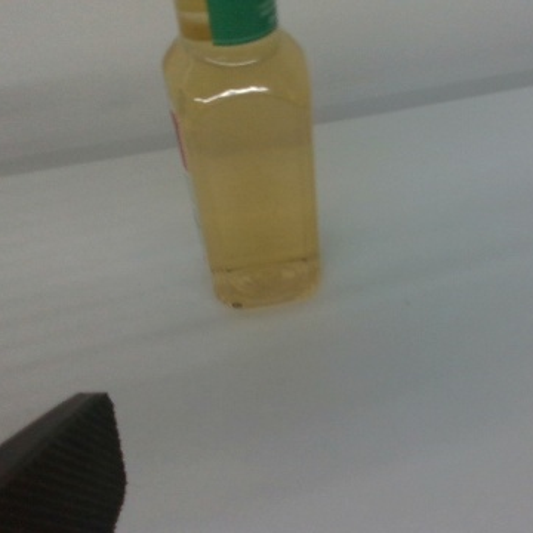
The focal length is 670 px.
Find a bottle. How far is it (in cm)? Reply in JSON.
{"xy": [233, 59], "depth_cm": 27.7}
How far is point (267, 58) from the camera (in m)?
0.281
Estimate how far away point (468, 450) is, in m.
0.311
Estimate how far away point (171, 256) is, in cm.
40.3
